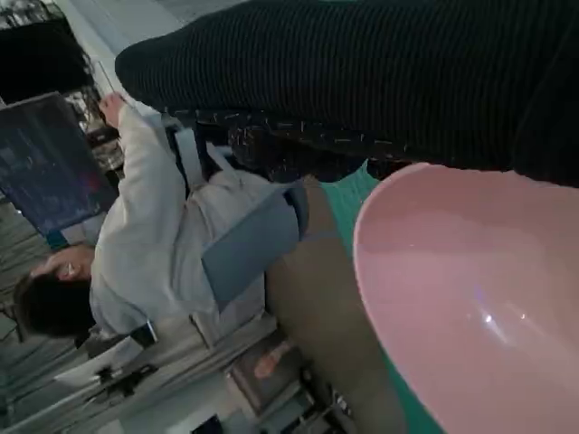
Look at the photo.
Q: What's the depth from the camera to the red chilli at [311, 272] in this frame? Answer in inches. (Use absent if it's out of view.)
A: absent
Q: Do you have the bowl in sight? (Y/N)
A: Y
